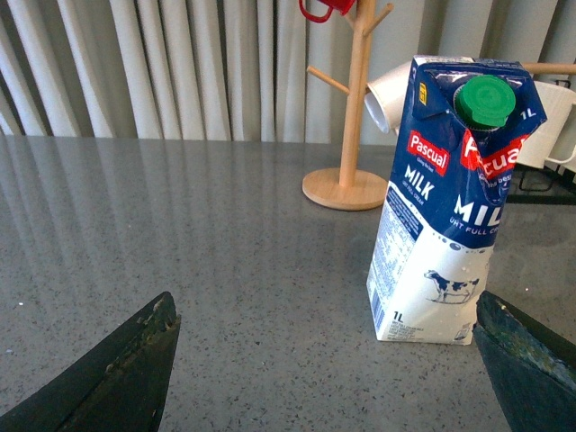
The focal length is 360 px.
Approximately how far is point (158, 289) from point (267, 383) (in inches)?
5.54

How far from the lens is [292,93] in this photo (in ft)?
2.171

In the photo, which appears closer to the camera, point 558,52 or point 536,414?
point 536,414

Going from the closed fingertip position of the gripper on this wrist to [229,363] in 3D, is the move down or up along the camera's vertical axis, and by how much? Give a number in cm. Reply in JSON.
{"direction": "down", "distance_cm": 8.2}

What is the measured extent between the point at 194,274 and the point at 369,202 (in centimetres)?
24.4

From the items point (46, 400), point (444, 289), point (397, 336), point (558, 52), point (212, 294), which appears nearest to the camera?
point (46, 400)

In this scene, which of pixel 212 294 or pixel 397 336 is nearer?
pixel 397 336

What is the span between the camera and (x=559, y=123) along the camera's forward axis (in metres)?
0.434

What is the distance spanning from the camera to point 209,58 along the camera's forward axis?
0.632 m

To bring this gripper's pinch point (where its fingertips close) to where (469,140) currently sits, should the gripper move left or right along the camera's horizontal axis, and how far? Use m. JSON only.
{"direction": "right", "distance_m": 0.088}

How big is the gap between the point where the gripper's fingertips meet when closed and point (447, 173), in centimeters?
14.8

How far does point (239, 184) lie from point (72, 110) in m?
0.418

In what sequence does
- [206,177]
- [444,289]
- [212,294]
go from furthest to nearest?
[206,177]
[212,294]
[444,289]

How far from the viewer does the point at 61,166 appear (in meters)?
0.573

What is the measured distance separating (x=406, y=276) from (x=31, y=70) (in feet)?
2.477

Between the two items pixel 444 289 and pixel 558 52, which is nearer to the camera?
pixel 444 289

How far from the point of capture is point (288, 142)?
71.9cm

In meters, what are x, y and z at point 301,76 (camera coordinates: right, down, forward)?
(0.024, -0.261, 0.648)

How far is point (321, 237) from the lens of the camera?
1.366 ft

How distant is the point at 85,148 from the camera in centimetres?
64.5

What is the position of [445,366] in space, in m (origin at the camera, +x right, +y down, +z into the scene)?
(0.118, 0.108, 0.266)

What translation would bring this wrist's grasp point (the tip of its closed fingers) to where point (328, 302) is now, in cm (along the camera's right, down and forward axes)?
(2.8, 5.1, 21.9)

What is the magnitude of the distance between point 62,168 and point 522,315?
2.111ft

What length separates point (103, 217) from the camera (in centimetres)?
43.8

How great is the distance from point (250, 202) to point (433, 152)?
11.69 inches

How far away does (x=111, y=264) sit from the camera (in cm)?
35.7

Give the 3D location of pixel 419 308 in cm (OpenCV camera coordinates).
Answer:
(9.2, 6.1, 25.1)
